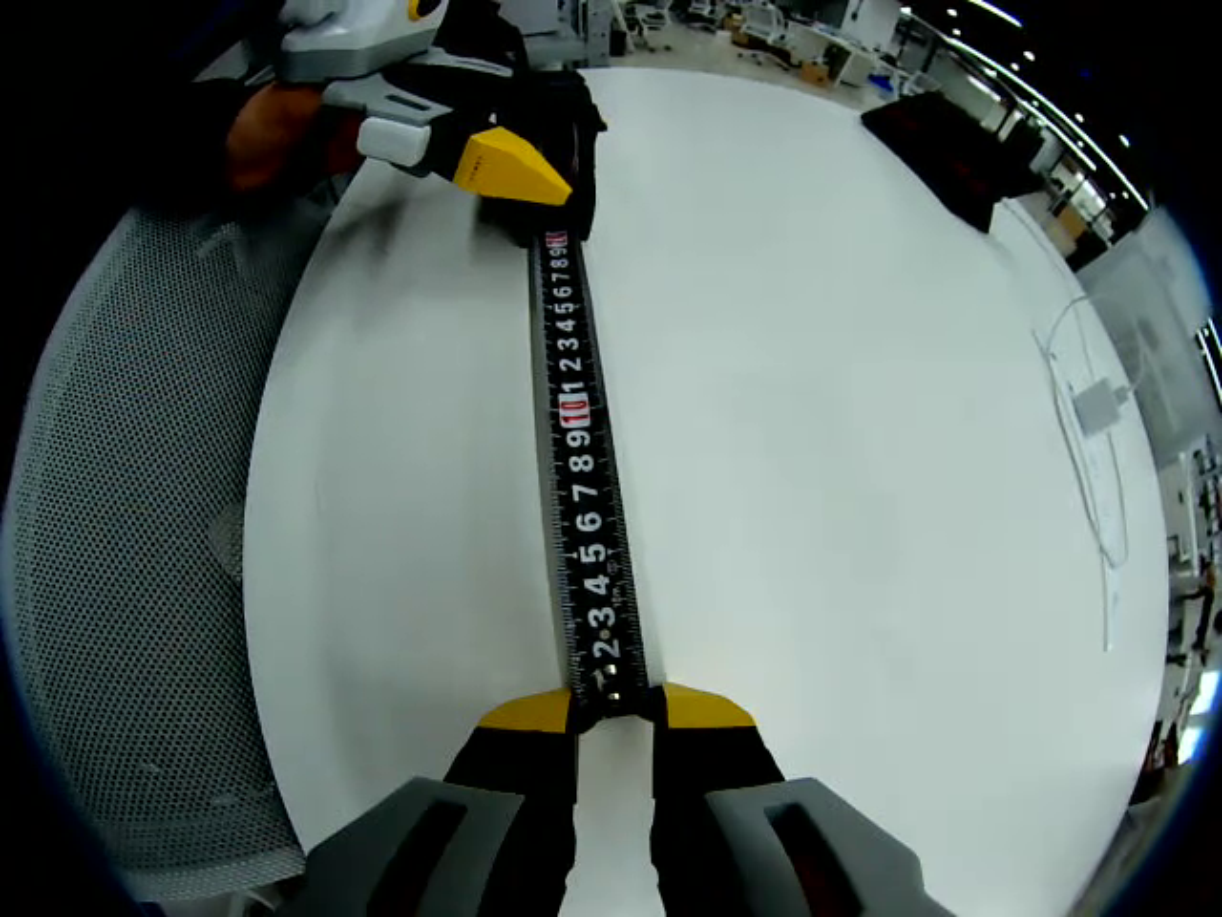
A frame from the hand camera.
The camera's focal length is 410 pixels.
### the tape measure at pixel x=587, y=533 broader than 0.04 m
no

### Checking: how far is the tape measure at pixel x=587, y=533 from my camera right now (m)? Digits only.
0.120

